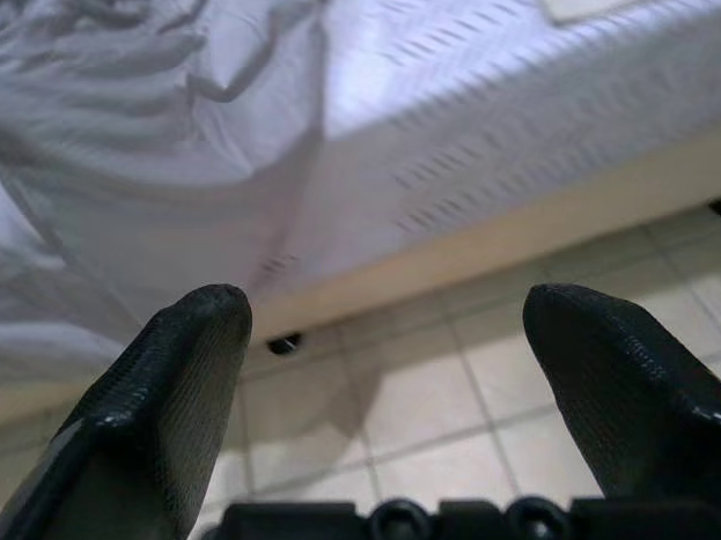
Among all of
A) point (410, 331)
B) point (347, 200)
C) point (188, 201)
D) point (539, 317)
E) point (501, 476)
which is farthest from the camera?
point (410, 331)

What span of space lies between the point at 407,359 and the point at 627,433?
2.364 ft

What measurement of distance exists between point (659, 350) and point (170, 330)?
0.073 metres

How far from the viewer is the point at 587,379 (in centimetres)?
7.9

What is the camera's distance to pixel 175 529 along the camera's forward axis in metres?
0.069

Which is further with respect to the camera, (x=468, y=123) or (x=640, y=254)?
(x=640, y=254)

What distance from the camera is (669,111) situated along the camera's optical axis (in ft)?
1.593

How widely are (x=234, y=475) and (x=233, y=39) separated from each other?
0.618 metres

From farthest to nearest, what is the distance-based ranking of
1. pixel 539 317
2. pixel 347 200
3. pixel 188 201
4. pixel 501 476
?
1. pixel 501 476
2. pixel 347 200
3. pixel 188 201
4. pixel 539 317

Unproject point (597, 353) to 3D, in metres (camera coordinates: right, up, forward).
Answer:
(0.038, -0.013, 0.076)

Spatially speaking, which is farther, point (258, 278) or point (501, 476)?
point (501, 476)

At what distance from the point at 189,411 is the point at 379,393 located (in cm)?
71.4

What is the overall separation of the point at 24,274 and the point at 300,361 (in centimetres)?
45.5

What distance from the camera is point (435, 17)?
0.467 meters

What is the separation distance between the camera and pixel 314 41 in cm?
44.9

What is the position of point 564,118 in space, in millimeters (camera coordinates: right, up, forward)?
(201, 150, 463)

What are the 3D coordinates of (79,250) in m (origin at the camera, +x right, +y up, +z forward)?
(-0.252, 0.018, 0.418)

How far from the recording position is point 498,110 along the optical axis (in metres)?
0.439

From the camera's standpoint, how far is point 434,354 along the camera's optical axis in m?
0.773

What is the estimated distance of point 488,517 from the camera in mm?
52

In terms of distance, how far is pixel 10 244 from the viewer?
16.38 inches

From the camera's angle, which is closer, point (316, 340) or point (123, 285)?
point (123, 285)
